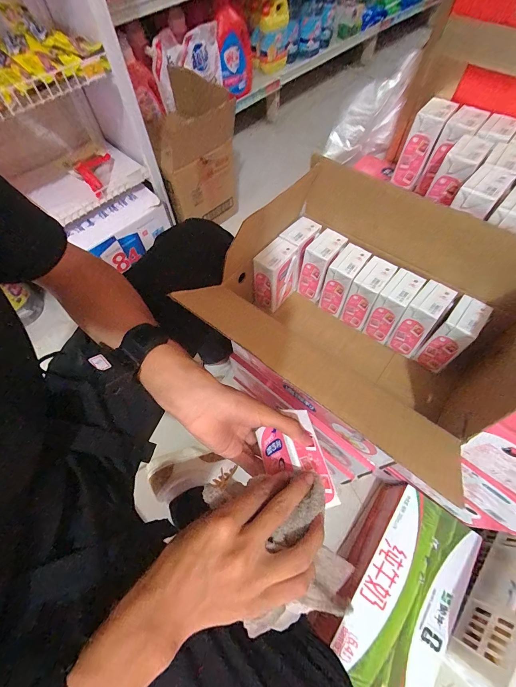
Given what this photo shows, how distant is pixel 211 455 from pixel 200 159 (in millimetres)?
879

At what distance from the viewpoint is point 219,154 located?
1.034 m

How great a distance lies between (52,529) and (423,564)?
610 mm

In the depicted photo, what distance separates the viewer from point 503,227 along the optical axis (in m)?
0.336

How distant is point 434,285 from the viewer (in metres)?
0.427

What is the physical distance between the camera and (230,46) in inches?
44.87

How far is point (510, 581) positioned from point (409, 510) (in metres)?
0.165

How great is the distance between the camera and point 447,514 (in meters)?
0.583

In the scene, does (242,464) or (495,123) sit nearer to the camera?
(242,464)

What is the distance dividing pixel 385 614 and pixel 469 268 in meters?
0.588

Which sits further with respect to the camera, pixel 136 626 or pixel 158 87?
pixel 158 87

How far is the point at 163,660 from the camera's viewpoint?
0.727 feet

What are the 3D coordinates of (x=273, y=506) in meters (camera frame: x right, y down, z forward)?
(0.014, 0.140, 0.253)

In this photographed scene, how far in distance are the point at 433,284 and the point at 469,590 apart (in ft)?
1.848

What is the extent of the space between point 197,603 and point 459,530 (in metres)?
0.580

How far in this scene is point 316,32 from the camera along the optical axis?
4.852 feet

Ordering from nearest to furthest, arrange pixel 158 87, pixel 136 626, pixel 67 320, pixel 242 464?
pixel 136 626, pixel 242 464, pixel 67 320, pixel 158 87

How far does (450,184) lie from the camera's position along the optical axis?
0.415m

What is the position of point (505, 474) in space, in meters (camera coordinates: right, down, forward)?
(0.309, 0.164, 0.368)

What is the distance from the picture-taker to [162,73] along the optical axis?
101.1 centimetres

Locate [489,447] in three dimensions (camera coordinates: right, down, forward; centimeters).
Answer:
(27.6, 12.4, 35.2)

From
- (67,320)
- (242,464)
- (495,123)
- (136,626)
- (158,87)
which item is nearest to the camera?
(136,626)

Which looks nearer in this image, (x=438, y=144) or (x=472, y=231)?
(x=472, y=231)
